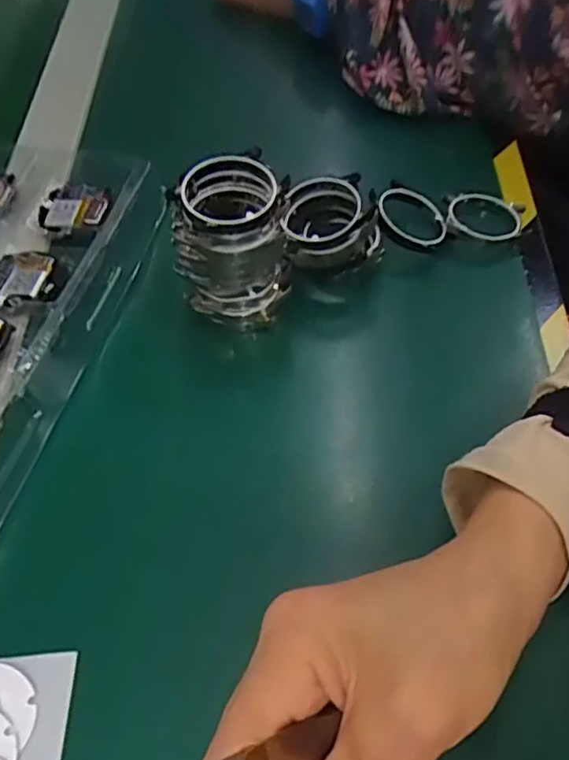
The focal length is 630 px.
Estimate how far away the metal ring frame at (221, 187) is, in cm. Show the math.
Endpoints: (175, 192), (280, 192)
Real size ≈ 5.0 cm
Size in the image = 280 - 175 = 105 px
Depth = focal length * real size / size in the image = 630 * 5.0 / 105 = 30.0 cm
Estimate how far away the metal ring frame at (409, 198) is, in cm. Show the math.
Endpoints: (382, 193), (442, 242)
Real size ≈ 4.7 cm
Size in the image = sqrt((442 - 382)^2 + (242 - 193)^2) = 77 px
Depth = focal length * real size / size in the image = 630 * 4.7 / 77 = 38.5 cm
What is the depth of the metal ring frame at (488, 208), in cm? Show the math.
Endpoints: (447, 207), (522, 228)
Real size ≈ 4.8 cm
Size in the image = sqrt((522 - 447)^2 + (228 - 207)^2) = 78 px
Depth = focal length * real size / size in the image = 630 * 4.8 / 78 = 38.8 cm
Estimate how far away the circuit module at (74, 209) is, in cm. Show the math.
Endpoints: (38, 209), (110, 209)
Real size ≈ 4.3 cm
Size in the image = 110 - 38 = 72 px
Depth = focal length * real size / size in the image = 630 * 4.3 / 72 = 37.6 cm
